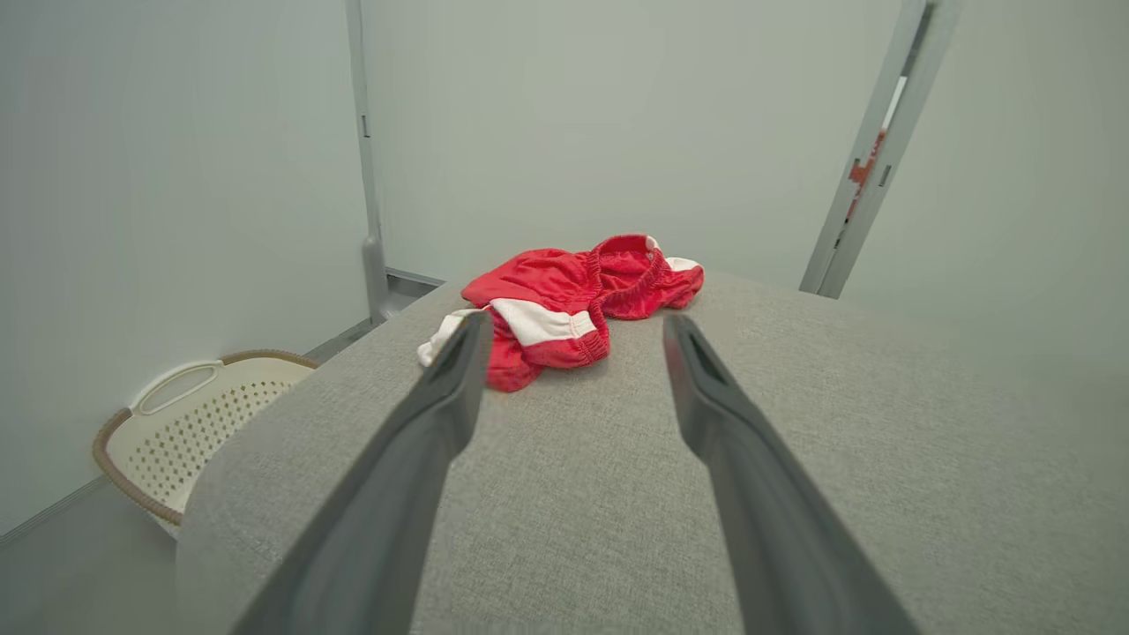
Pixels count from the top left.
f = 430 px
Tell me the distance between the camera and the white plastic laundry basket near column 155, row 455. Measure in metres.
Roughly 0.53 meters from the viewpoint.
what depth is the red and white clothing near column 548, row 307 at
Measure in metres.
0.33 meters or so.
